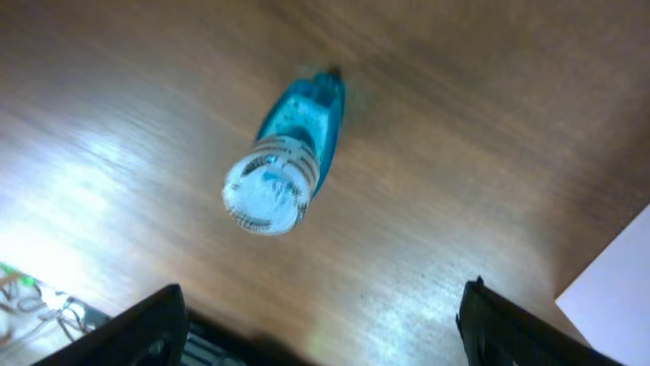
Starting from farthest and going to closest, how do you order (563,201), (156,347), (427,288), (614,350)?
(427,288), (563,201), (614,350), (156,347)

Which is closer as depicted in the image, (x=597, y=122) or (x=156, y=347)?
(x=156, y=347)

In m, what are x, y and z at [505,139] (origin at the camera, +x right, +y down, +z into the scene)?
(0.149, -0.037, 0.273)

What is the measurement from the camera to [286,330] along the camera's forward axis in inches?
14.36

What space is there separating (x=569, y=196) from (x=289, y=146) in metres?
0.277

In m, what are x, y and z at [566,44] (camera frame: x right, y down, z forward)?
(0.180, -0.105, 0.245)

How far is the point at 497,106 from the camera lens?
0.264 meters

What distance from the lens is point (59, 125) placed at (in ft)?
0.996

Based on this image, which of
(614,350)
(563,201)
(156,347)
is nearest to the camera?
(156,347)

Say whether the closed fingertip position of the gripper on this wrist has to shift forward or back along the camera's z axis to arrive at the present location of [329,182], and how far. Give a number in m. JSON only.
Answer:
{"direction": "forward", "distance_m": 0.204}

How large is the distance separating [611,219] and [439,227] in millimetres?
149

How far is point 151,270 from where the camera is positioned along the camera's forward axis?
1.157 feet

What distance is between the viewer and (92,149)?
0.309 m

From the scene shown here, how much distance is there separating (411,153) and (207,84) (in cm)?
18.3

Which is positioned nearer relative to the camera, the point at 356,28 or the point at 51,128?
the point at 356,28

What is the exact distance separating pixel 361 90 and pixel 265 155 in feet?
0.568

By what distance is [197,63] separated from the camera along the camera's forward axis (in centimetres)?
27.3

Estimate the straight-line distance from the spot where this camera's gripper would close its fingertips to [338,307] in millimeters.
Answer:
270

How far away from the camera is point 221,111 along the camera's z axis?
286 mm

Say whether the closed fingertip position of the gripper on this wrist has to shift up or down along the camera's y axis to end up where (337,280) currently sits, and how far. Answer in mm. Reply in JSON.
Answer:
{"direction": "down", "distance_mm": 64}

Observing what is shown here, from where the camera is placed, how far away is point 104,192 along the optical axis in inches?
12.76

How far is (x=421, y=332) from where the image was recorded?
13.76 inches

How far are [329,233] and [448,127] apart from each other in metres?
0.143

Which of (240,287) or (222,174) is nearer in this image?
(222,174)

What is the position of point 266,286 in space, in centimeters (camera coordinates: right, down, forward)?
(-6.2, 10.7, 34.5)

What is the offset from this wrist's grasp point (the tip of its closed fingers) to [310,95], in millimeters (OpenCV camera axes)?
(-6, -74, 56)

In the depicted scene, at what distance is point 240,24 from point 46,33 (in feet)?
0.553
